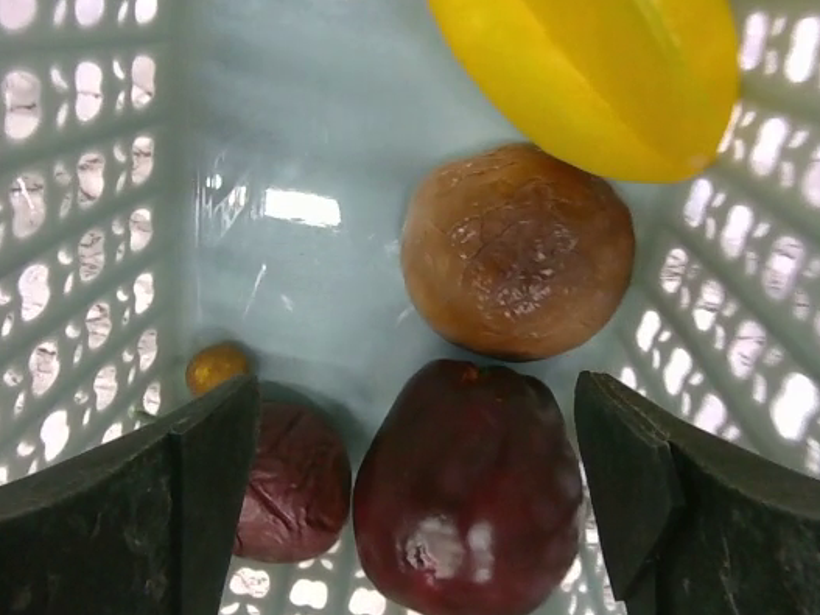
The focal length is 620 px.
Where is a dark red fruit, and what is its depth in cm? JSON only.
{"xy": [467, 483], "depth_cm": 17.6}
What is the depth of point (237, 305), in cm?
22.5
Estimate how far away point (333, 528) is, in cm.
21.4
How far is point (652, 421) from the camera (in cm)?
10.7
